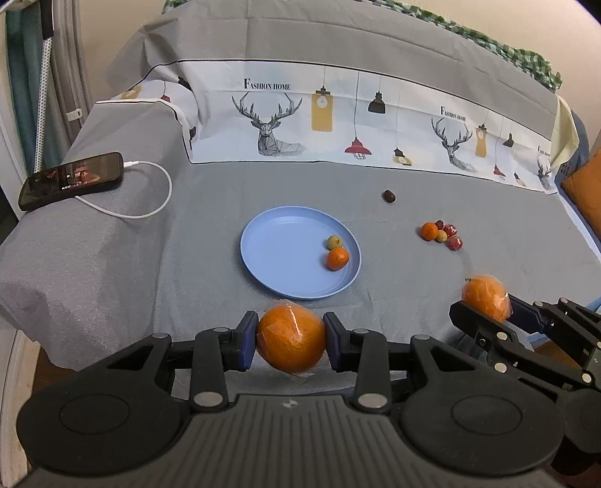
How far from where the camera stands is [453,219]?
59.3cm

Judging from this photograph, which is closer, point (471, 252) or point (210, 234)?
point (210, 234)

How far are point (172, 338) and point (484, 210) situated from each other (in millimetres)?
794

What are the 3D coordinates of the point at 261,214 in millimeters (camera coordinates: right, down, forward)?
(-54, -63, 486)

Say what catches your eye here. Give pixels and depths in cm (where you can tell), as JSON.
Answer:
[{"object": "phone", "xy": [71, 180], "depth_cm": 27.4}, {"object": "blue plate", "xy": [286, 270], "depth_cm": 43.9}, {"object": "small green fruit", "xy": [333, 241], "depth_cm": 47.3}, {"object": "white charging cable", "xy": [170, 188]}, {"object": "printed cloth", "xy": [338, 120], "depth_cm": 71.5}, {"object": "dark fruit", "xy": [389, 195], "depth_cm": 60.1}]

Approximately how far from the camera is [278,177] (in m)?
0.613

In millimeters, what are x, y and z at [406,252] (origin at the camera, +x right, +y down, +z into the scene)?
(219, 3, 504)

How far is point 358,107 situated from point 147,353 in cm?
79.7

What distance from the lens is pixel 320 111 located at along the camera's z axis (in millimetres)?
699

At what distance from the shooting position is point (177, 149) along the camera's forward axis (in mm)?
511

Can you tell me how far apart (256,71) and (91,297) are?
65.9 cm

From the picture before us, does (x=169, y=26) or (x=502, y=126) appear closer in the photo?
(x=169, y=26)

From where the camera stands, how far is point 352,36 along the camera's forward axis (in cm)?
58.7

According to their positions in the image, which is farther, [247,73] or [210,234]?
[247,73]

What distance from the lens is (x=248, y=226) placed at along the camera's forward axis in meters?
0.461

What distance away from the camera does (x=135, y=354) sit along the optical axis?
0.260 ft

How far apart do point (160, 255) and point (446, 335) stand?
47.4cm

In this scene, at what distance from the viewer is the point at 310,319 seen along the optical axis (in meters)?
0.130
